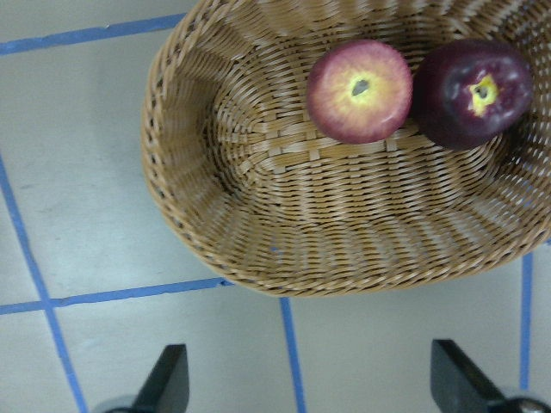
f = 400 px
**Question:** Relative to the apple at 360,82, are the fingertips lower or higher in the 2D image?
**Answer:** lower

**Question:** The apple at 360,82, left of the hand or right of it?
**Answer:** right

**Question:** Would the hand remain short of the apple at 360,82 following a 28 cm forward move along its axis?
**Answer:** no

